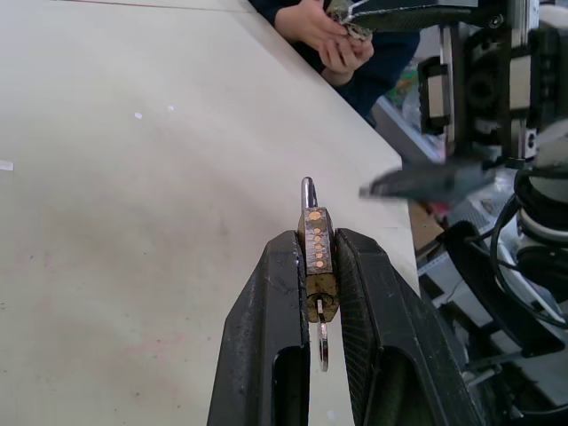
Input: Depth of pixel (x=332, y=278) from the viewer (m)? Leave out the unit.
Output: 0.088
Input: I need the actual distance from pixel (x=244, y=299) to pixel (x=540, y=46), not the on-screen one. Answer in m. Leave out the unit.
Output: 0.149
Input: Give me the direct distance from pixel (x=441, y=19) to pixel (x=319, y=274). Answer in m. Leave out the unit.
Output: 0.116
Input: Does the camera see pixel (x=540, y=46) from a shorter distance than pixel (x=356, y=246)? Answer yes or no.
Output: no
